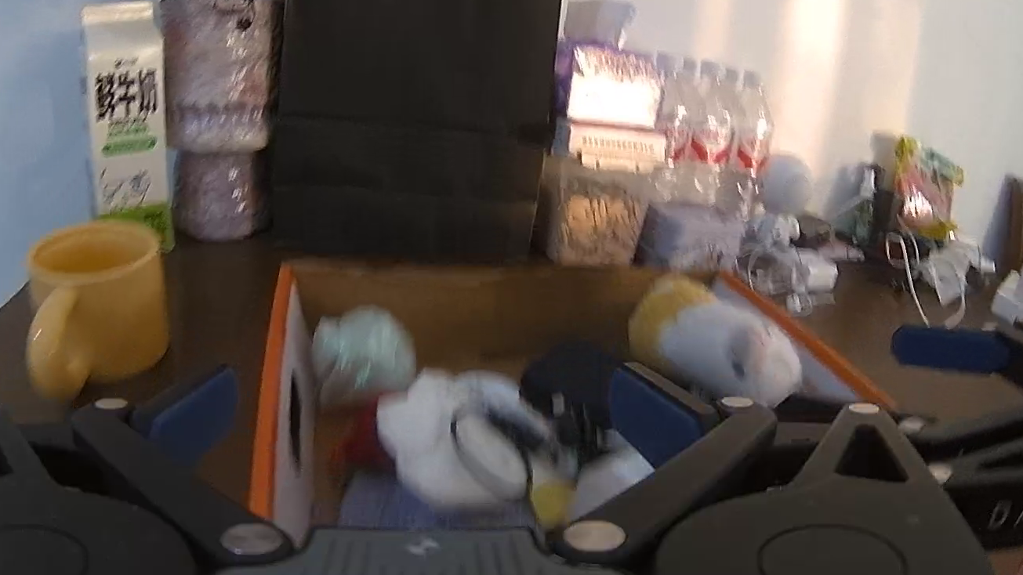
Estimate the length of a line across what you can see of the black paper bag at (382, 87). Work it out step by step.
Actual size ≈ 25.9 cm
Edges: (276, 78), (553, 103)
Size in the image = √((553 − 276)² + (103 − 78)²) = 278 px
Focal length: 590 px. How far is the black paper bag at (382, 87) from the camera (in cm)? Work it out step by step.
Depth = focal length × actual size ÷ size in the image = 590 × 25.9 ÷ 278 = 55.0 cm
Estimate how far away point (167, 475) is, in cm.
7.0
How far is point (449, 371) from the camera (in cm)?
39.0
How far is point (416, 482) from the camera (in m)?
0.231
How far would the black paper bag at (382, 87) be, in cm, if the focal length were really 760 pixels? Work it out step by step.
Depth = focal length × actual size ÷ size in the image = 760 × 25.9 ÷ 278 = 70.8 cm
